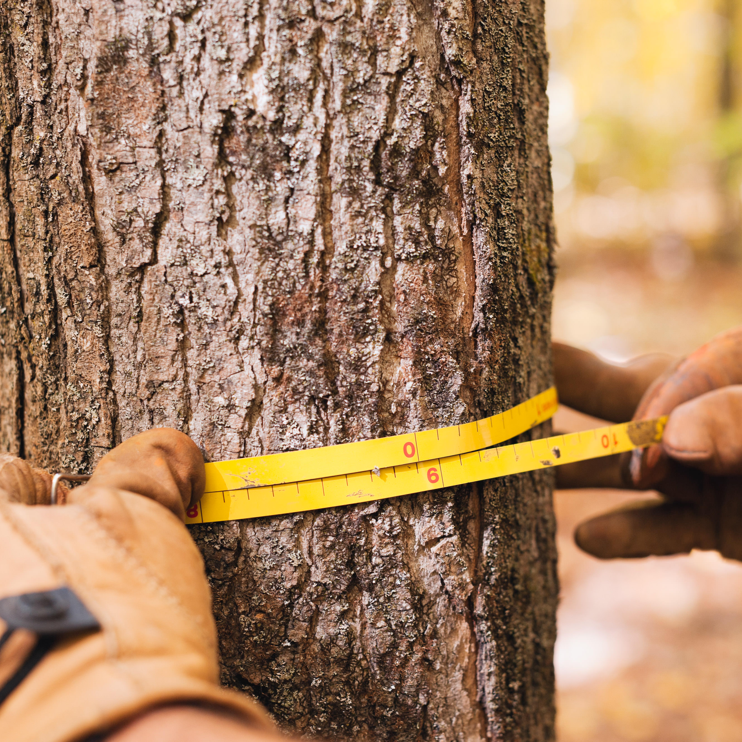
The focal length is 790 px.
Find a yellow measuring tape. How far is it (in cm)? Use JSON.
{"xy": [405, 463], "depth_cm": 33.8}
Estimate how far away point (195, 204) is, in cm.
31.8
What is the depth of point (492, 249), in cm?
34.7
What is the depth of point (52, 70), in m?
0.321
